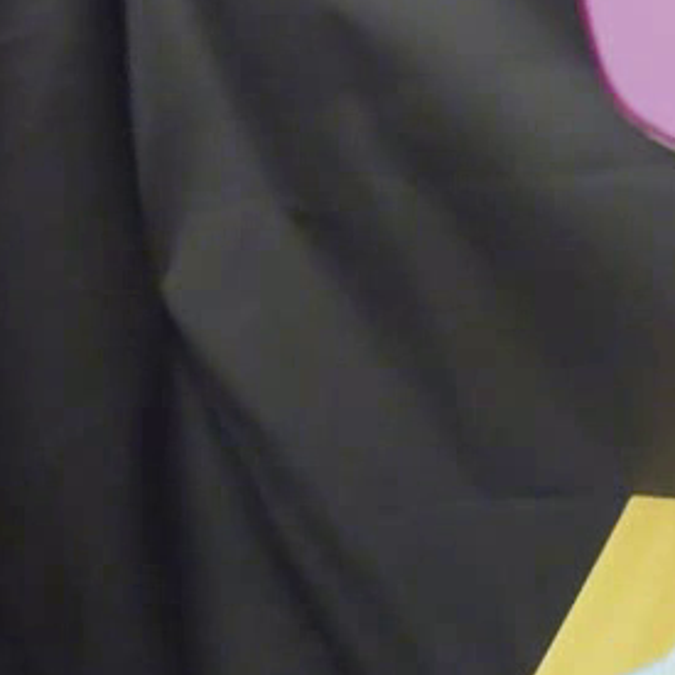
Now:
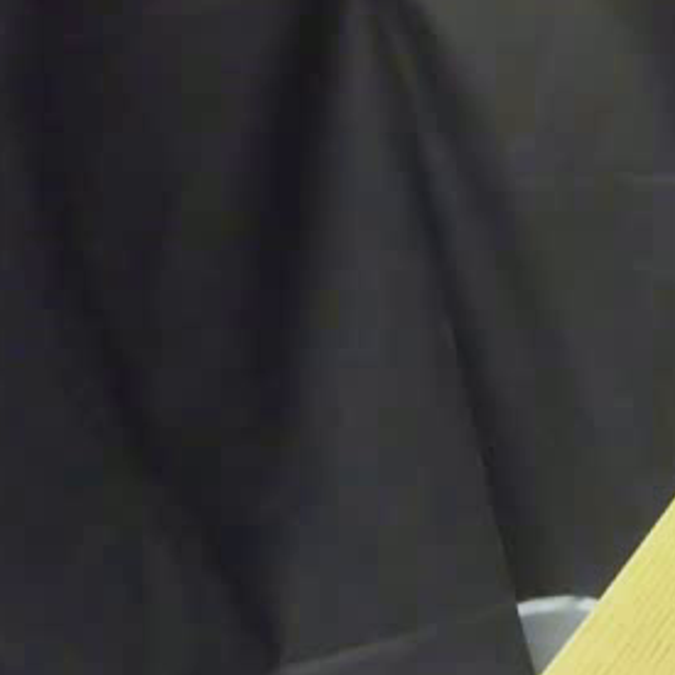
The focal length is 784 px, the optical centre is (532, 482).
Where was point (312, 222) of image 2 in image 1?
[196, 579]
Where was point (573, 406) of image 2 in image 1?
out of view
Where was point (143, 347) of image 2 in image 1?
out of view
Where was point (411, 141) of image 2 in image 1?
[258, 500]
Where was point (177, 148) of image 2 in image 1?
[82, 547]
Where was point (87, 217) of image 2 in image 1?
[29, 611]
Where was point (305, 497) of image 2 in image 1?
out of view
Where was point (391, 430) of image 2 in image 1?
out of view
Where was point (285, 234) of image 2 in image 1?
[178, 593]
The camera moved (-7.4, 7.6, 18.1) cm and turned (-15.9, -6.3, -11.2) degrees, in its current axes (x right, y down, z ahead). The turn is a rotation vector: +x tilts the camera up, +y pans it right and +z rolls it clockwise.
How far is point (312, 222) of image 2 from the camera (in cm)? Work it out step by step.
In image 1: (196, 579)
Lens distortion: too large to triangulate
Estimated depth ≈ 56.6 cm
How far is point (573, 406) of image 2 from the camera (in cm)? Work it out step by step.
In image 1: out of view, so can't triangulate
Estimated depth ≈ 80.7 cm
